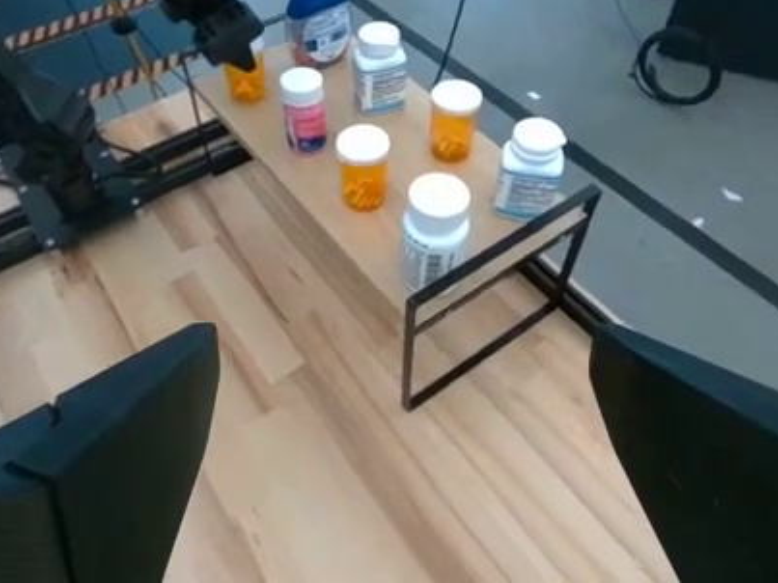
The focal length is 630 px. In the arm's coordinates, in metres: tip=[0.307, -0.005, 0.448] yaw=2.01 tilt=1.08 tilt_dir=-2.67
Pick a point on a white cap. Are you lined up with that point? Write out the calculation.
White cap: at (363, 141)
Spot straight below the gripper: below the image
Gap right in the image ~ -0.019 m
Gap up in the image ~ 0.352 m
Image right, in the arm's axes = (cos(yaw), sin(yaw)) = (cos(2.01), sin(2.01)) = (-0.425, 0.905)
Image up, in the arm's axes = (-sin(yaw), cos(yaw)) = (-0.905, -0.425)
Move = gap right * image right + gap up * image up = -0.019 * (-0.425, 0.905) + 0.352 * (-0.905, -0.425) = (-0.310, -0.167) m
Goal = tip + move = (0.307, -0.005) + (-0.310, -0.167) = (-0.003, -0.172) m
Distance to move = sqrt((-0.310)**2 + (-0.167)**2) = 0.352 m
Lined up (within 0.02 m)? 0.352 >= 0.02, so no
